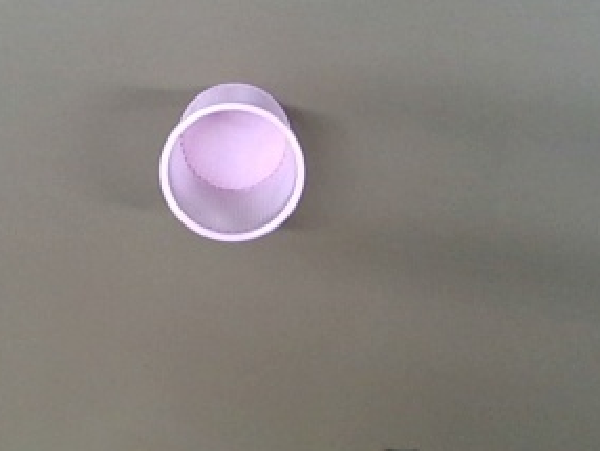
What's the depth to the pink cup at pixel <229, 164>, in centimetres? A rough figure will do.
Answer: Close to 59 centimetres.
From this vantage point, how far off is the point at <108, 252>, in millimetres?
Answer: 614 millimetres.
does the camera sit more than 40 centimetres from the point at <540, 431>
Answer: yes
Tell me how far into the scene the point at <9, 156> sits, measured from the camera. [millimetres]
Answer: 584 millimetres.
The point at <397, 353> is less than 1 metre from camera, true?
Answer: yes
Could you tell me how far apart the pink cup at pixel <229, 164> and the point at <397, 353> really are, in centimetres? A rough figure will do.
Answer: My estimate is 20 centimetres.
